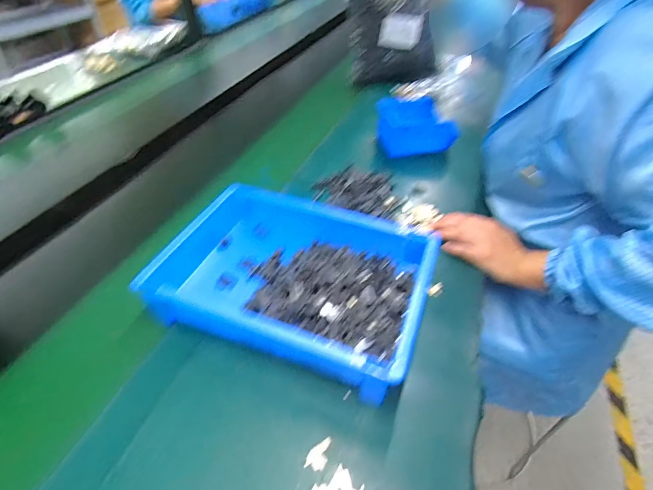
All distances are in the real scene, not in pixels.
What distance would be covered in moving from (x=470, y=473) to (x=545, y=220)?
36.4cm

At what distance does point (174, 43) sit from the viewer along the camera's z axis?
1.211 m

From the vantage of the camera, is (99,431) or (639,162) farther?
(639,162)

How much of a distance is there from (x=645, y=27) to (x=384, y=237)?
34.9 centimetres

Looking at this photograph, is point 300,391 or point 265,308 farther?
point 265,308

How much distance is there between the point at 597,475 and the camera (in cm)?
97.6

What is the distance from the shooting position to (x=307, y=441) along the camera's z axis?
0.356m

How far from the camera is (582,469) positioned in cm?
98.6

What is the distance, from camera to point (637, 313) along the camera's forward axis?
405 mm

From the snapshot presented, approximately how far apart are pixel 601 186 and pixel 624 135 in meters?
0.065

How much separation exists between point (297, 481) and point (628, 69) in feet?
1.707

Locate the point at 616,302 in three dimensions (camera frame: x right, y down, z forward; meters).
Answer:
(0.321, 0.063, 0.413)

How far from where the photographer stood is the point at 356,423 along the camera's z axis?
37.1cm

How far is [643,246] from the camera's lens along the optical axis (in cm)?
39.3

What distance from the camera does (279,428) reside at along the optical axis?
36.3cm

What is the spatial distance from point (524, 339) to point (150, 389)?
0.550 metres

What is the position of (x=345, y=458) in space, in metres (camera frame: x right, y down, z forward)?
(0.018, 0.198, 0.346)

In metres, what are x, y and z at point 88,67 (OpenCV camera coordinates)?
(-0.710, -0.530, 1.116)

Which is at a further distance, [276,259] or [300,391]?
[276,259]

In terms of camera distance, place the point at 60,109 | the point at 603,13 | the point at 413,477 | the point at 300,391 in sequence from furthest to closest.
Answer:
the point at 60,109 → the point at 603,13 → the point at 300,391 → the point at 413,477

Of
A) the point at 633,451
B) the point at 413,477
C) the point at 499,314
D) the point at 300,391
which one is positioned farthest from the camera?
the point at 633,451

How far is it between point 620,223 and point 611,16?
23.1cm

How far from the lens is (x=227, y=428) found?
0.357 meters
